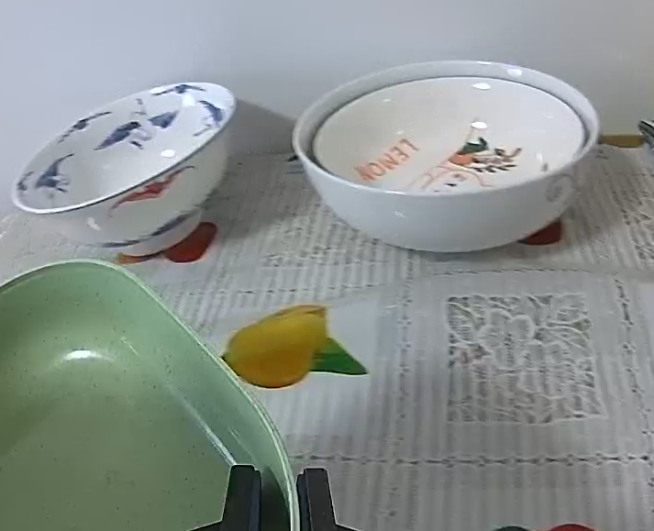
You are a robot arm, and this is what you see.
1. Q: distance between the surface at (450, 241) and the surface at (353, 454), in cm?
13.0 centimetres
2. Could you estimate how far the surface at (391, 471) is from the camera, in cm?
24.0 centimetres
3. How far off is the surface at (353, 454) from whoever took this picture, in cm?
25.1 centimetres
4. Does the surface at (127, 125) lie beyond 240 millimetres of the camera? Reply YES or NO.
YES
